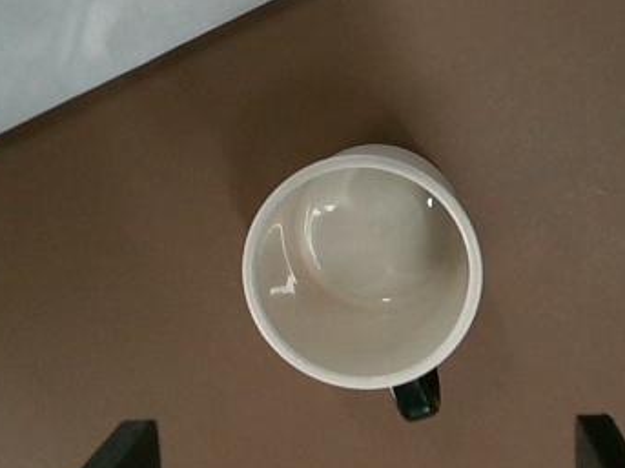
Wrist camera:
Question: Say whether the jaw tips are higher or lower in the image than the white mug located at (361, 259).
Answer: Lower.

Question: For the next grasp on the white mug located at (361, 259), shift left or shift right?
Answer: Left.

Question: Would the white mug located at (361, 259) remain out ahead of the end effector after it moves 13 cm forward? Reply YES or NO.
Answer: YES.

